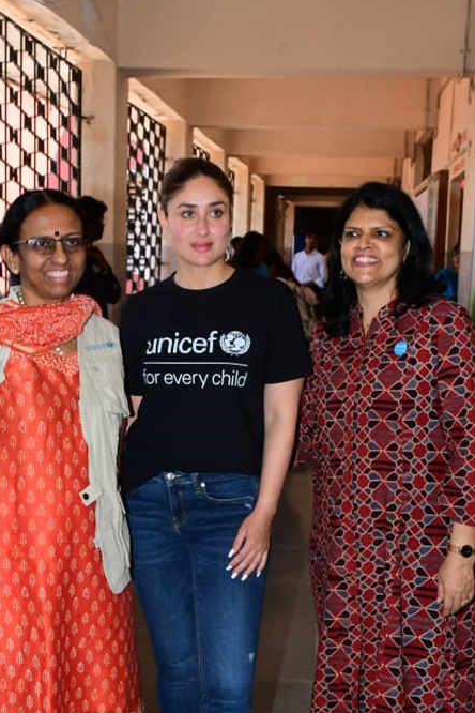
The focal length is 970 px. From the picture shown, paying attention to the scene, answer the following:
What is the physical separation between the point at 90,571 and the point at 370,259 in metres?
0.87

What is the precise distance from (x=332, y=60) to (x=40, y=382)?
16.9 ft

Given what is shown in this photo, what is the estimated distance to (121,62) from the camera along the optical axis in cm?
682

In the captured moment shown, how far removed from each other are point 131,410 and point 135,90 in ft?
21.0

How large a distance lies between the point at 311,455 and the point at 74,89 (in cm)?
512

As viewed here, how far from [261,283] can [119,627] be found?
0.80 metres

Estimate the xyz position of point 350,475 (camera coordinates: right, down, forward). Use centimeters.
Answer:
(24, 25, 204)

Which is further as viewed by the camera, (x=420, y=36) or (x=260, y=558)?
(x=420, y=36)

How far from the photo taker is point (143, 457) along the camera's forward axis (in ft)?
6.65

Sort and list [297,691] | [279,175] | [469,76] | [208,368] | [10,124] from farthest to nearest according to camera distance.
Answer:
[279,175], [469,76], [10,124], [297,691], [208,368]

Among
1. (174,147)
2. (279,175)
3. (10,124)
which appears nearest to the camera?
(10,124)

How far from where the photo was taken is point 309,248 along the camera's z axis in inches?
488

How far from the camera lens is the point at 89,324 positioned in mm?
2050

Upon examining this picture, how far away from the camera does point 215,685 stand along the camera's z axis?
2008mm

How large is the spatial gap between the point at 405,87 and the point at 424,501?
27.8 ft

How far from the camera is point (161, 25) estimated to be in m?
6.74

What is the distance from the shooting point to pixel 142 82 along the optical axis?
7902 mm

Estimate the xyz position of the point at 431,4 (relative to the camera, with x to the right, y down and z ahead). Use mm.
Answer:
(1231, -2226, 6466)

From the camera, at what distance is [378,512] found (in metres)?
2.02

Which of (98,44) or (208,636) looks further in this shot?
(98,44)

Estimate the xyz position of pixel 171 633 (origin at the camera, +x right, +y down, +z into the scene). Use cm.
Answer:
(-14, 59, 205)

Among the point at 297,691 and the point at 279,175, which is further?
the point at 279,175

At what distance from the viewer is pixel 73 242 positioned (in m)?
2.00
